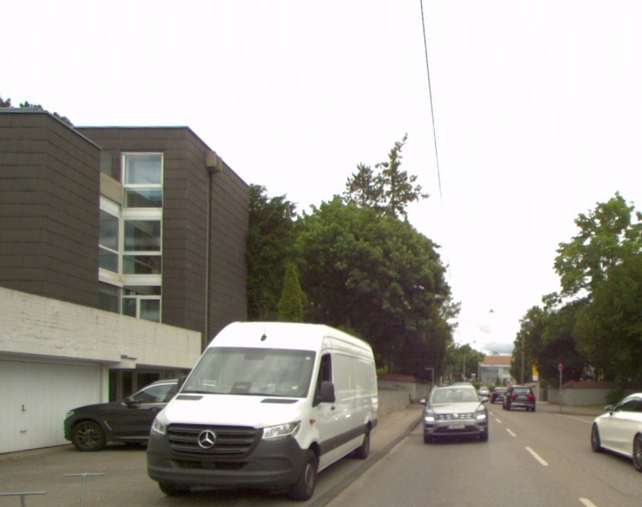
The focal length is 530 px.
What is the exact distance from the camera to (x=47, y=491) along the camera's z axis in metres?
8.81

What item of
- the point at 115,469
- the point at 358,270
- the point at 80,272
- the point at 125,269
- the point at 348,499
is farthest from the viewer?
the point at 358,270

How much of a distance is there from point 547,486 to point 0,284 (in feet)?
51.5

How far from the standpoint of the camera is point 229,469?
6.20m

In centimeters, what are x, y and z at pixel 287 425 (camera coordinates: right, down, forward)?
(-43, 213, 665)

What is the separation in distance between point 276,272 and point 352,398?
1816 centimetres

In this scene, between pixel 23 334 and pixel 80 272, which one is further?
pixel 80 272

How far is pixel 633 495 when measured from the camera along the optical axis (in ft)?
20.9

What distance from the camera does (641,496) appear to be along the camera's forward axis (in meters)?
6.18

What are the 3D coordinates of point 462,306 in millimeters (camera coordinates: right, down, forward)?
(15360, 5234, 56410)

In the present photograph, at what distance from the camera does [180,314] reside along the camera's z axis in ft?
67.3

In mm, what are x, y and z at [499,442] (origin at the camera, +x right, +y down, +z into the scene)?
(5055, 5255, 13919)

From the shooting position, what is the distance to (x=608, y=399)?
117 feet

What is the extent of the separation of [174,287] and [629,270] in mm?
23665

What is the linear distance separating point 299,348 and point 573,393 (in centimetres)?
3602

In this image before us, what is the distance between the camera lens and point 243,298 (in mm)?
25244

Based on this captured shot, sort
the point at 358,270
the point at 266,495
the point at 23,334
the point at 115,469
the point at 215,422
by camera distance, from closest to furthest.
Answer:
the point at 266,495
the point at 215,422
the point at 115,469
the point at 23,334
the point at 358,270

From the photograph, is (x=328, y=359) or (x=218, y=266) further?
(x=218, y=266)

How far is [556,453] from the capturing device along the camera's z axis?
10983 mm

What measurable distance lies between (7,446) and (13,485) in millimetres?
4041

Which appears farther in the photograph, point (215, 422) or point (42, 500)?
point (42, 500)

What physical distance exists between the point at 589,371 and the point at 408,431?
36.1 m

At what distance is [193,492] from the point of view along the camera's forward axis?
6.29m
